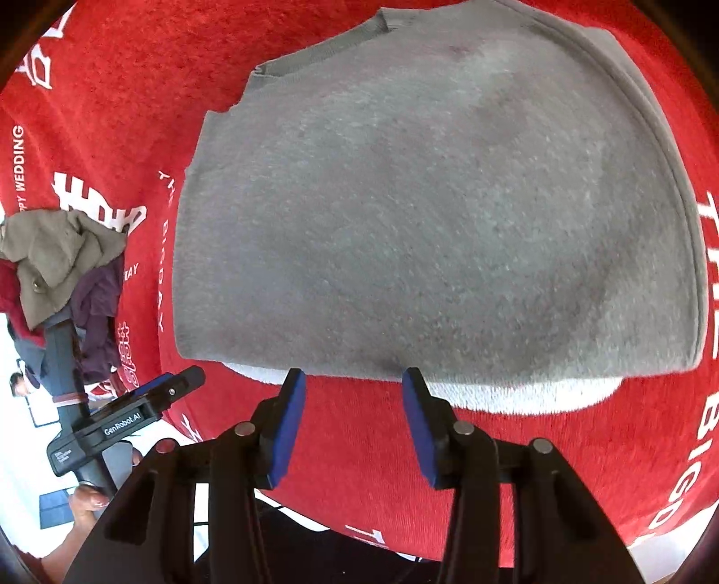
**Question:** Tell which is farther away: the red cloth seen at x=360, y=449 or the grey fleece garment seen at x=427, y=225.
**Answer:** red cloth

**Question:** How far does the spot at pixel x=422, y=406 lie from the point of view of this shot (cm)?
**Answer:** 8.8

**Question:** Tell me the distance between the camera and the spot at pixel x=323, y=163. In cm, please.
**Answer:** 16.3

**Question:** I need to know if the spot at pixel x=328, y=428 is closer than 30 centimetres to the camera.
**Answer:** Yep.

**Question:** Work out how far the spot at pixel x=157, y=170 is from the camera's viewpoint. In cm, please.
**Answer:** 32.9

